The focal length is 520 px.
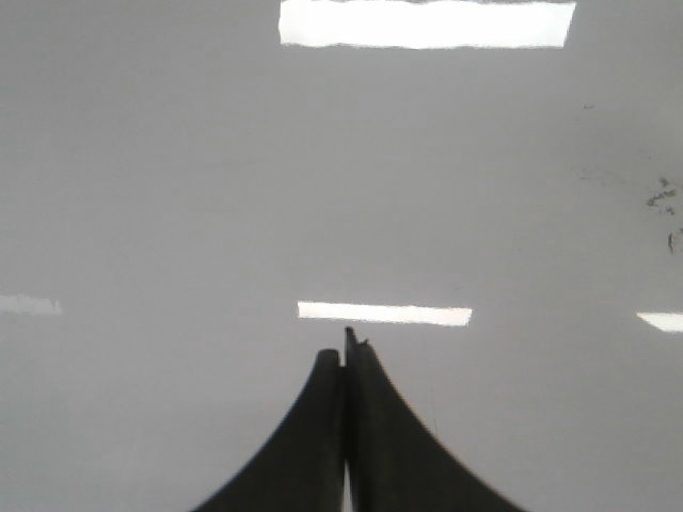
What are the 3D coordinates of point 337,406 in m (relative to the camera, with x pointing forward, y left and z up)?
(0.089, 0.000, -0.028)

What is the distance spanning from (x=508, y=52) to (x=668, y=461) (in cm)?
31.8

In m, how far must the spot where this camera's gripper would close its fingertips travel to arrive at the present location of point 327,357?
0.010

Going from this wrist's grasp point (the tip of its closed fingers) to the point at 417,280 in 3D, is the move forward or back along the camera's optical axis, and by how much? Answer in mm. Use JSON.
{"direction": "forward", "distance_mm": 268}

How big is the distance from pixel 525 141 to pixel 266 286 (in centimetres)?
22.6

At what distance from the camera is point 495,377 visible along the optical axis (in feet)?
1.213

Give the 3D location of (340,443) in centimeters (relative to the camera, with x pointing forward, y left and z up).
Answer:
(7.6, 0.0, -2.9)

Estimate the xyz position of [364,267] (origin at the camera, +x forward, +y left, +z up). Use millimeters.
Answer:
(387, -19, -17)

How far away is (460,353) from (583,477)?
11.2 centimetres

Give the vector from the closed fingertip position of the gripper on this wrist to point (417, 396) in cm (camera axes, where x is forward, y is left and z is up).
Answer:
(25.1, -5.3, -7.4)

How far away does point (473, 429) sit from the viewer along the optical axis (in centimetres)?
36.3

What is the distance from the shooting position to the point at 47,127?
16.22 inches

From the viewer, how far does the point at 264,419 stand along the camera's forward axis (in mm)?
365

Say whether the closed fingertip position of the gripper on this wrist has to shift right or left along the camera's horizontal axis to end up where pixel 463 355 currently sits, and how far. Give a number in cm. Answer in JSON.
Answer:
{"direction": "right", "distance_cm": 8.6}

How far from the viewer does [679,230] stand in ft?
1.276

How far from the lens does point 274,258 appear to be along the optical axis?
38.9 centimetres

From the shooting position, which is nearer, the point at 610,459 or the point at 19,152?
the point at 610,459

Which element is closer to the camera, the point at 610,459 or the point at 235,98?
the point at 610,459

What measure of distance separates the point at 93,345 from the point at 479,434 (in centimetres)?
27.8

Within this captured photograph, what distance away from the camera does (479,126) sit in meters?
0.409

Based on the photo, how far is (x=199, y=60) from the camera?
0.423 metres

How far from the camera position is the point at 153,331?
1.241ft

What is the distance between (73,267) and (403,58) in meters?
0.299

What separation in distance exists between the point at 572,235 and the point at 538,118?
0.094 m
